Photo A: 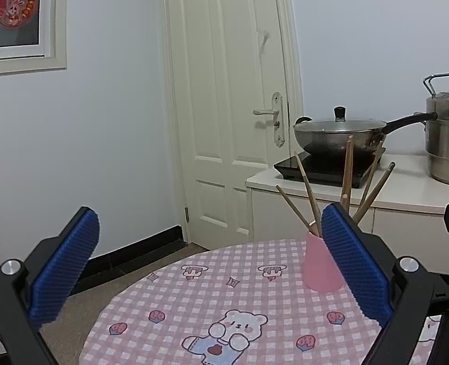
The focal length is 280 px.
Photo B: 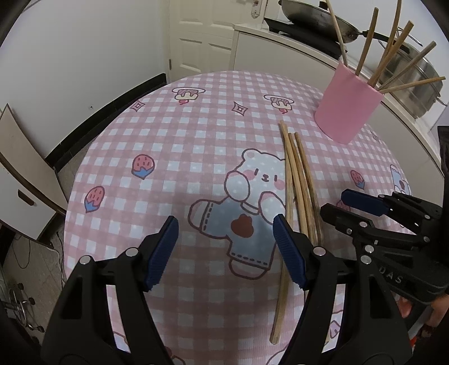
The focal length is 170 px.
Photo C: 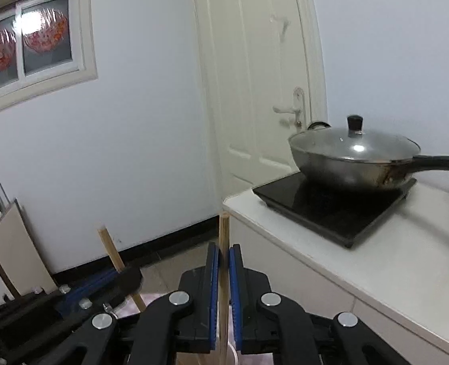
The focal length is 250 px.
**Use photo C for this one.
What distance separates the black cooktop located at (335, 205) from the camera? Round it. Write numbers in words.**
forty-six centimetres

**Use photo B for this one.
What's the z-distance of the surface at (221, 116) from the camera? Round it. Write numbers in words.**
twenty-three centimetres

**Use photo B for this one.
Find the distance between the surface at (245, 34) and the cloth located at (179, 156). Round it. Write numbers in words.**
forty-nine centimetres

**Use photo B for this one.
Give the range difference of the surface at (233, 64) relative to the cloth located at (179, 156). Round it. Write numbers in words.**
thirty-four centimetres

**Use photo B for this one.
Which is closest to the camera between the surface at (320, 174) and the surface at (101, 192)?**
the surface at (101, 192)

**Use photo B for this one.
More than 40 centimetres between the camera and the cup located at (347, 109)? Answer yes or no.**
no

